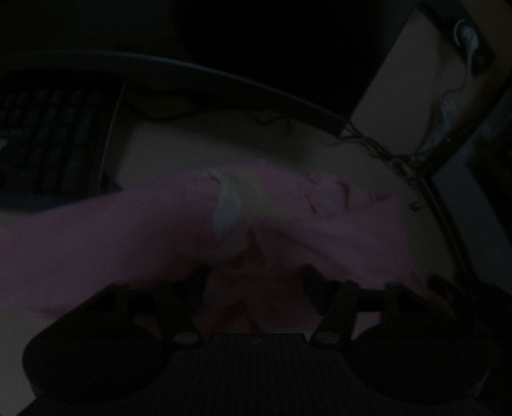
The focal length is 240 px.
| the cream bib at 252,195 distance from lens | 21.1 cm |
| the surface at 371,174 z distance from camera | 35.9 cm |
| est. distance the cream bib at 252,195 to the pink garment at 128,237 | 11.2 cm |
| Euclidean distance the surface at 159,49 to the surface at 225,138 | 14.6 cm |
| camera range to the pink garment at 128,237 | 13.3 cm |
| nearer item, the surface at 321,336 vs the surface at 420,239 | the surface at 321,336 |
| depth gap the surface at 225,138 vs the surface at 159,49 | 14.2 cm |
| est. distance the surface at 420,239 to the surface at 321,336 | 35.3 cm |
